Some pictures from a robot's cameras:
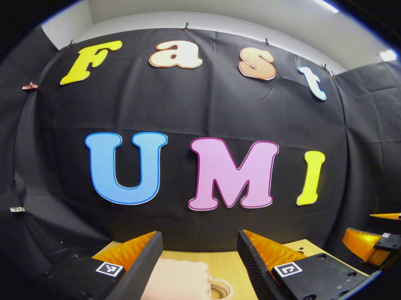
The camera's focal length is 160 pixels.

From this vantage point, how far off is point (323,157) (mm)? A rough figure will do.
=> 613
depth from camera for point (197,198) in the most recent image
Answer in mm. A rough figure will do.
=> 535
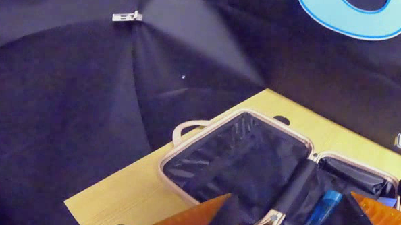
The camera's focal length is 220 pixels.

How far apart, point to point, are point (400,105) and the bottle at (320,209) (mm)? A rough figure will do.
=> 386
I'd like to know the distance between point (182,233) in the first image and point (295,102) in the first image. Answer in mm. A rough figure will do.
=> 852
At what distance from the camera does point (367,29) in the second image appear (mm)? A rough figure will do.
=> 339
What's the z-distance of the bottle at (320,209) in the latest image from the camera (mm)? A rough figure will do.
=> 331
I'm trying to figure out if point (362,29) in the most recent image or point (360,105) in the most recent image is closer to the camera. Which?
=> point (362,29) in the most recent image
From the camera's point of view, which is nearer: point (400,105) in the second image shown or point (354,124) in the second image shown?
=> point (400,105) in the second image shown
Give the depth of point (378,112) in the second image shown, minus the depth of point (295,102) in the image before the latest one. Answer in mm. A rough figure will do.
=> -193
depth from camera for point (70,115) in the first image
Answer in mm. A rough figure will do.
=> 503
